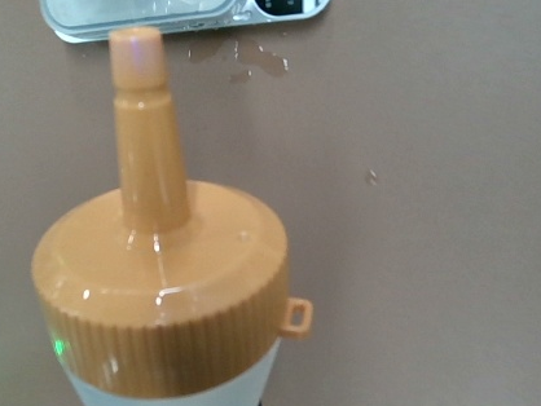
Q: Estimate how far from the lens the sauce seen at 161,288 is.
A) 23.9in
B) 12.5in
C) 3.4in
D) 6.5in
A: C
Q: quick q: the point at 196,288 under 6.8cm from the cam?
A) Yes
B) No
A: B
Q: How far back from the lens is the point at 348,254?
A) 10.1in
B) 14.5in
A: B
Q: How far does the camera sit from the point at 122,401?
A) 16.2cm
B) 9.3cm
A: B
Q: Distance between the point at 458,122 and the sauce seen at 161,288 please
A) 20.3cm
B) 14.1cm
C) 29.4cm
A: C
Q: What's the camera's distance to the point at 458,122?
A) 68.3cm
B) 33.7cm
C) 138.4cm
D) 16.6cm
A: B
